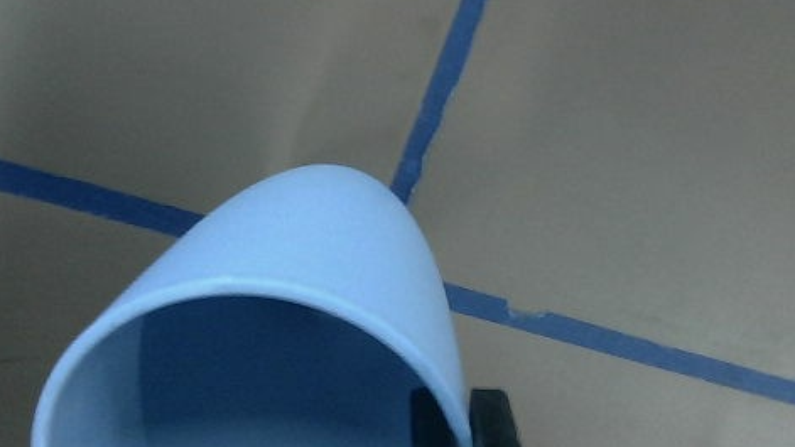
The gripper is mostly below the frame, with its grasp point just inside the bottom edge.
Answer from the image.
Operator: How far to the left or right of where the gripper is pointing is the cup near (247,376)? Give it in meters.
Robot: left: 0.052
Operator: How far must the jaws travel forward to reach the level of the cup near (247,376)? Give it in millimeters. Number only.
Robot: 46
